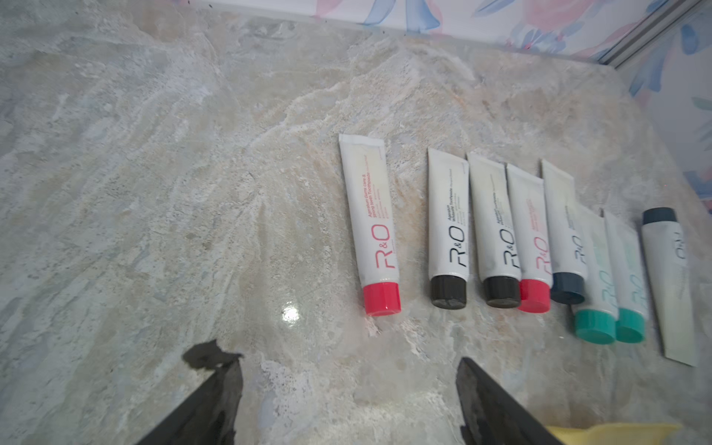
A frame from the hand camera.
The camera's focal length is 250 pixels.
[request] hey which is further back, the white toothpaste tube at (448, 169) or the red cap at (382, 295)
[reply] The white toothpaste tube
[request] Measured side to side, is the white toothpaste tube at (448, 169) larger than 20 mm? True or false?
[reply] True
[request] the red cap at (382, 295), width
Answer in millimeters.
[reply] 25 mm
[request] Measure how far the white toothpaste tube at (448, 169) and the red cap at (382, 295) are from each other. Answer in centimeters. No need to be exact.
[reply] 15 cm
